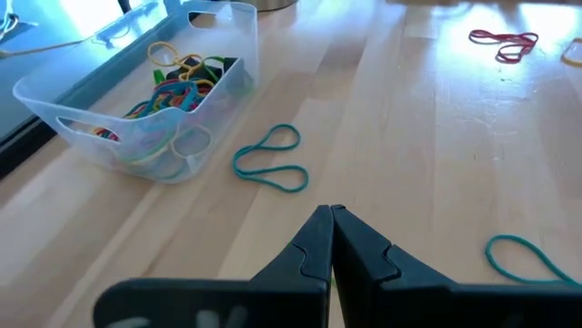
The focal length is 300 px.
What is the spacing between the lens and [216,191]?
251 millimetres

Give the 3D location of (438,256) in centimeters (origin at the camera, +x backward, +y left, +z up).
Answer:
(-20.4, -10.1, -6.2)

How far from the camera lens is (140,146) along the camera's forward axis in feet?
0.746

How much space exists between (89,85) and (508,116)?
1.526ft

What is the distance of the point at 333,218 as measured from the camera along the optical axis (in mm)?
92

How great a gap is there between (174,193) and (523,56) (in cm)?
43.8

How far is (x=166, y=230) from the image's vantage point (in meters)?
0.228

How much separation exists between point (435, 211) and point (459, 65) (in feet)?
0.750

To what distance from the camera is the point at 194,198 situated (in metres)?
0.248

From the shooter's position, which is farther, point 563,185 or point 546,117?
point 546,117

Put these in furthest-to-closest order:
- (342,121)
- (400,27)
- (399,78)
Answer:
1. (400,27)
2. (399,78)
3. (342,121)

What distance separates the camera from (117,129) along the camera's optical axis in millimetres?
209

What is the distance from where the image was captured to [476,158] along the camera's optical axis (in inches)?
10.31

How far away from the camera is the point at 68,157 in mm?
288

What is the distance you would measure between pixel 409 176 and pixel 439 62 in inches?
7.86

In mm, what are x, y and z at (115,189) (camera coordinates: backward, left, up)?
(-257, 156, -20)

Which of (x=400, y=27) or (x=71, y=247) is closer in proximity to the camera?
(x=71, y=247)

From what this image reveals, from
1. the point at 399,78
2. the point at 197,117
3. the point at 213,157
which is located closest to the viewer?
the point at 197,117

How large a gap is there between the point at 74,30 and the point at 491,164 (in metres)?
3.182

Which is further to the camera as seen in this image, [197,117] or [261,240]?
[197,117]

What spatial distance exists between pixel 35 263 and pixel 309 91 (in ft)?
0.951

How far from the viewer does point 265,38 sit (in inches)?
16.96

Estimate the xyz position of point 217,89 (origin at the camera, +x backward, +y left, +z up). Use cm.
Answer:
(-26.8, 6.9, 7.1)
